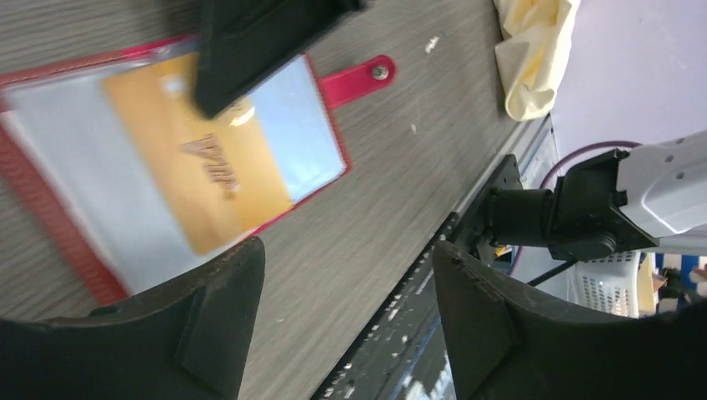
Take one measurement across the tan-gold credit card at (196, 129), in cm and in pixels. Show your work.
Real size ≈ 8.5 cm
Edge pixels: (160, 63), (250, 229)
Apparent size = √((250 − 160)² + (229 − 63)²) = 189 px
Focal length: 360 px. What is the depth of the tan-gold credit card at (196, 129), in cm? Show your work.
Distance from the camera = focal length × real size ÷ apparent size = 360 × 8.5 ÷ 189 = 16.2 cm
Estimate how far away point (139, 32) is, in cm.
15.7
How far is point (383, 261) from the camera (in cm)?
28.3
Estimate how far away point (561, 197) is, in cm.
34.3
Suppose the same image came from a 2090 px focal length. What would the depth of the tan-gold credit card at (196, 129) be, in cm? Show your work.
Distance from the camera = focal length × real size ÷ apparent size = 2090 × 8.5 ÷ 189 = 94.0 cm
